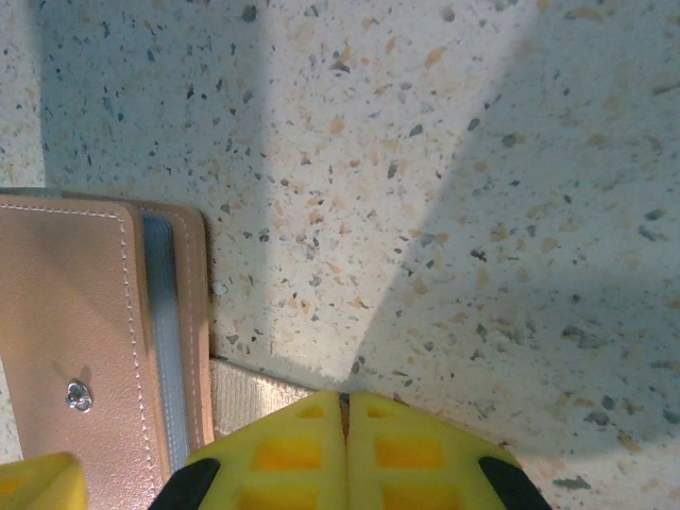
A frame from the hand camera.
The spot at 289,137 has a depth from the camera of 9 cm.
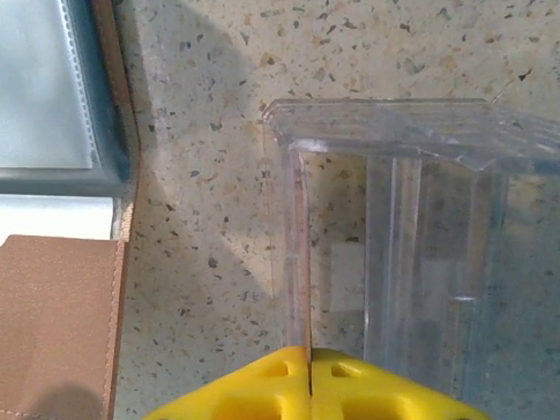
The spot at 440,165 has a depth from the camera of 12 cm.
